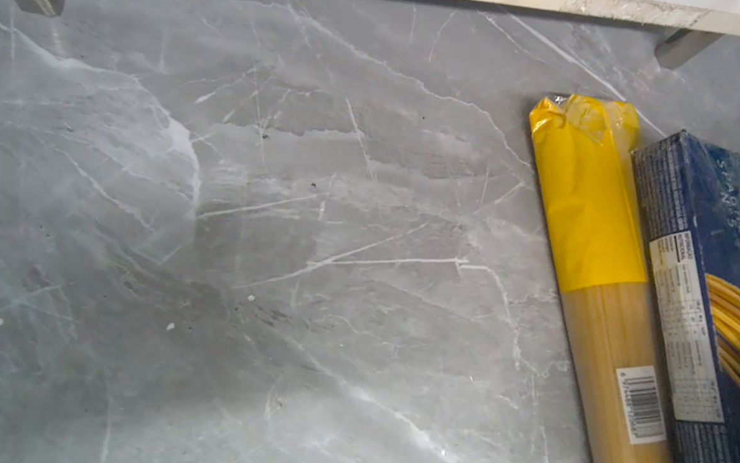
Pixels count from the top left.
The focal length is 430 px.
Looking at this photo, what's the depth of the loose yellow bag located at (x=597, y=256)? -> ~25.8 cm.
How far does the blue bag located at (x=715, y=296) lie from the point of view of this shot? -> ~23.2 cm.
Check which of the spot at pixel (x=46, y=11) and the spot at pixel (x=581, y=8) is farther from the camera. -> The spot at pixel (x=581, y=8).
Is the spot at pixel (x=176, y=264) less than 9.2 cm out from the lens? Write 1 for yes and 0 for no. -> 0
